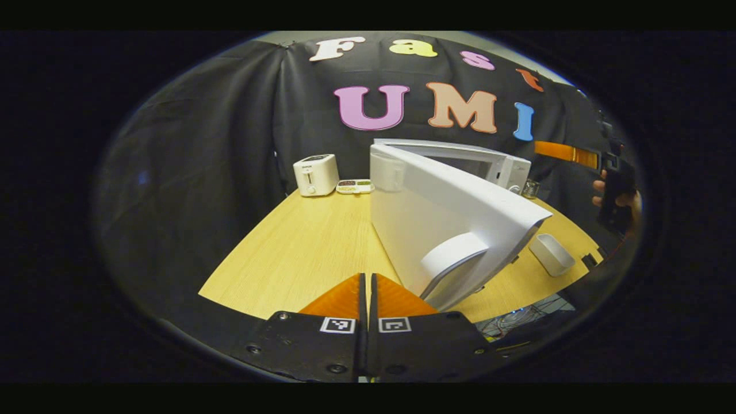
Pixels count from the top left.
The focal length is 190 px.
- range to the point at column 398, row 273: 28.2 cm
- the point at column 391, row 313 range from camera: 8.9 cm
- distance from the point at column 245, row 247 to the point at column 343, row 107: 67.8 cm
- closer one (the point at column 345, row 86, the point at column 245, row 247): The point at column 245, row 247
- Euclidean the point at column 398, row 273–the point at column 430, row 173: 19.6 cm
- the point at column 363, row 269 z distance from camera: 32.3 cm
